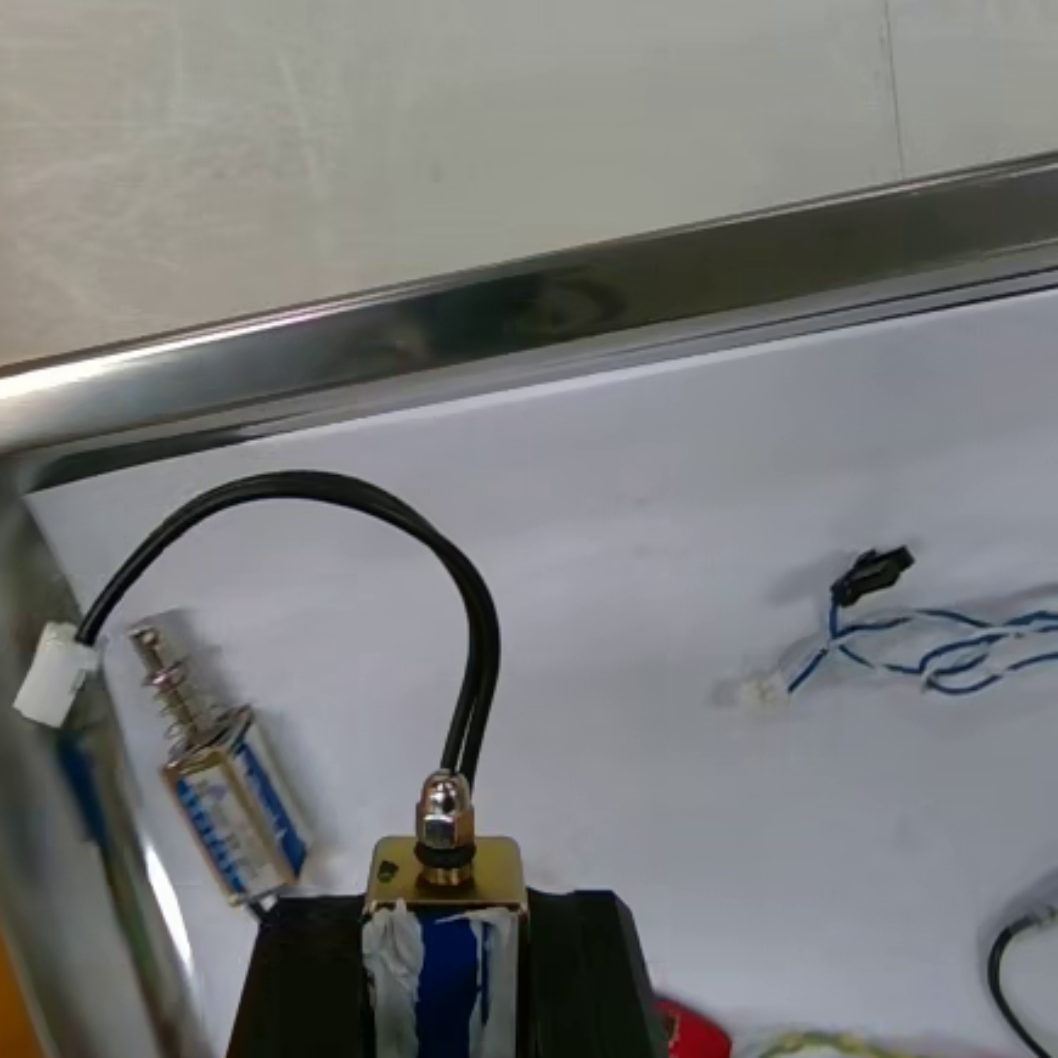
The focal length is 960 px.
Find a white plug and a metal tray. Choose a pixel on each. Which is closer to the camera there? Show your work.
White plug: at (47, 677), depth ≈ 15.9 cm
Metal tray: at (526, 317), depth ≈ 13.3 cm
Comparison: 13.3 < 15.9
Closer to the camera: metal tray
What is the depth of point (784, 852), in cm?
18.1
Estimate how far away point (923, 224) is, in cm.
13.2
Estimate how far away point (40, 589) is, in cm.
16.6
